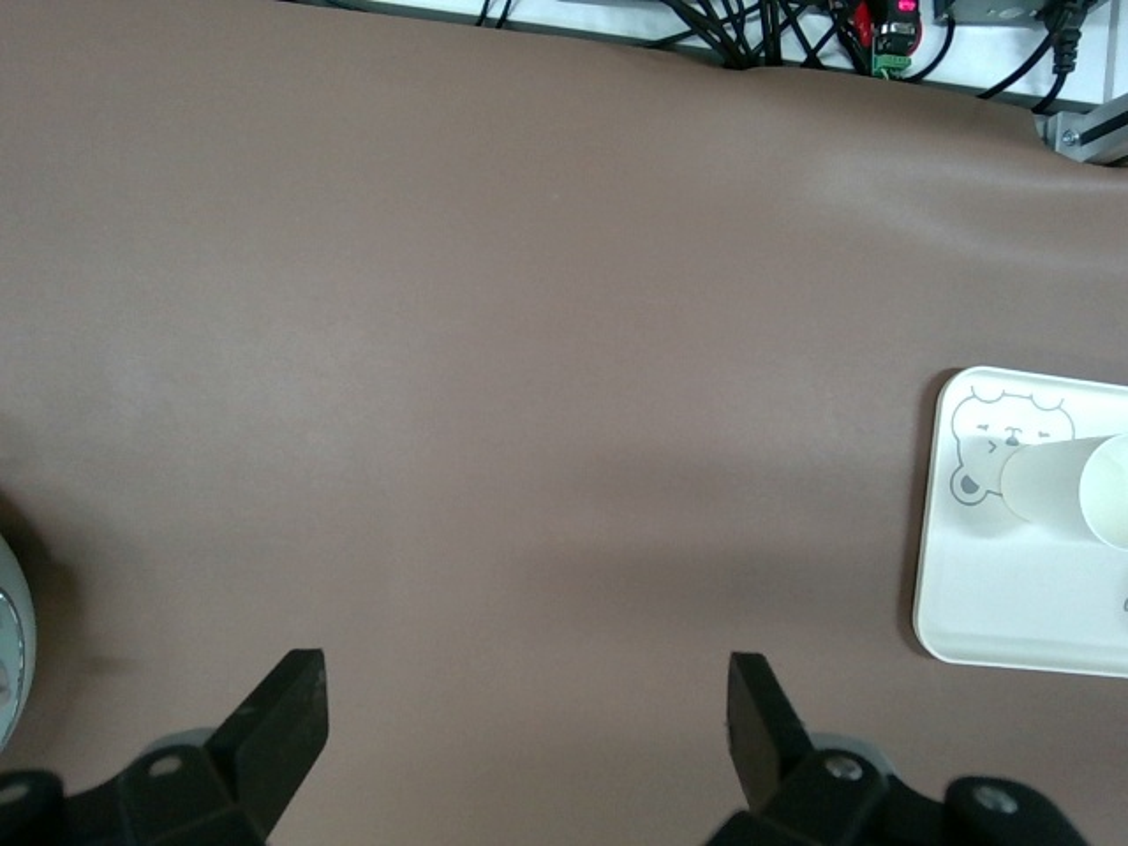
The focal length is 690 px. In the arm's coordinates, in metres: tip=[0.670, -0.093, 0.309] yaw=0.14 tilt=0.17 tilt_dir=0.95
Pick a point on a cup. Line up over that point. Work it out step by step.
Cup: at (1067, 485)
Spot straight below the gripper: (504, 536)
Offset right in the picture ≈ 0.369 m
Offset up in the picture ≈ 0.030 m
Picture right, in the arm's axes = (cos(yaw), sin(yaw)) = (cos(0.14), sin(0.14)) = (0.990, 0.140)
Picture up, in the arm's axes = (-sin(yaw), cos(yaw)) = (-0.140, 0.990)
Move = offset right * picture right + offset up * picture up = 0.369 * (0.990, 0.140) + 0.030 * (-0.140, 0.990) = (0.361, 0.081) m
Goal = tip + move = (0.670, -0.093) + (0.361, 0.081) = (1.031, -0.012) m
Distance to move = sqrt(0.361^2 + 0.081^2) = 0.370 m
Already lined up (within 0.02 m)? 0.370 >= 0.02, so no
